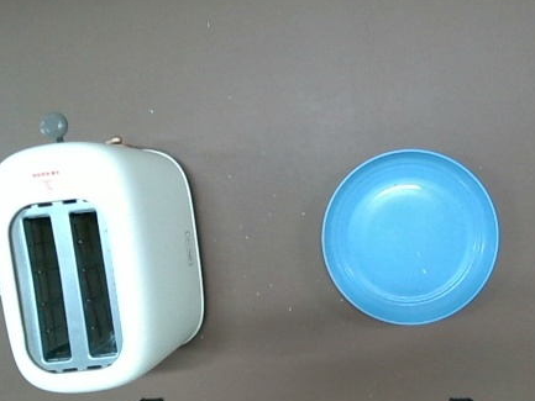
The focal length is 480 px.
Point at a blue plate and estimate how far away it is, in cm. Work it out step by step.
Pixel: (410, 235)
Opposite edges: (323, 236), (498, 236)
Size in pixels = 498 - 323 = 175 px
True size ~ 19.8 cm
Depth = focal length * true size / size in pixels = 480 * 19.8 / 175 = 54.3 cm
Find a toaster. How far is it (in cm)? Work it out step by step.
Pixel: (94, 231)
Opposite edges: (81, 142), (115, 386)
Size in pixels = sqrt((115 - 81)**2 + (386 - 142)**2) = 246 px
True size ~ 21.5 cm
Depth = focal length * true size / size in pixels = 480 * 21.5 / 246 = 42.0 cm
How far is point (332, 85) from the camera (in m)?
0.554
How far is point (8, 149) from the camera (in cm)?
57.0
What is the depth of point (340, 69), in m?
0.552
